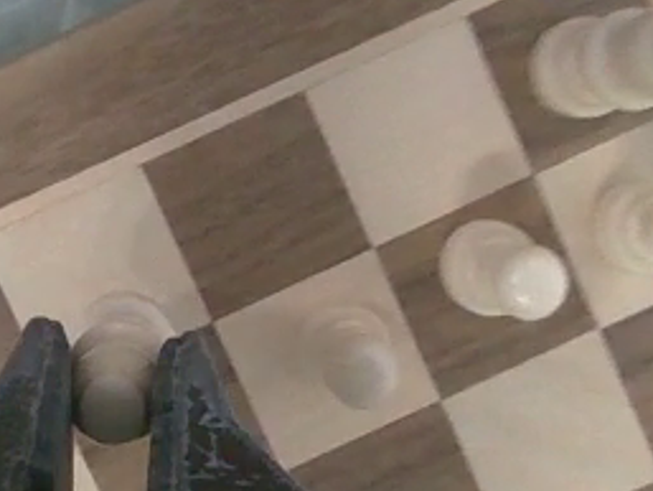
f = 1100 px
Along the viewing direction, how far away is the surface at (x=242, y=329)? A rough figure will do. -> 19 cm.
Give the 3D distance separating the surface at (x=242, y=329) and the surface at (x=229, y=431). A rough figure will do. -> 9 cm.
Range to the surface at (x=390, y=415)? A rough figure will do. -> 20 cm.
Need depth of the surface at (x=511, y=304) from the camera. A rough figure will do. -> 17 cm.
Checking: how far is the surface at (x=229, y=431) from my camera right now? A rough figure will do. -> 11 cm.
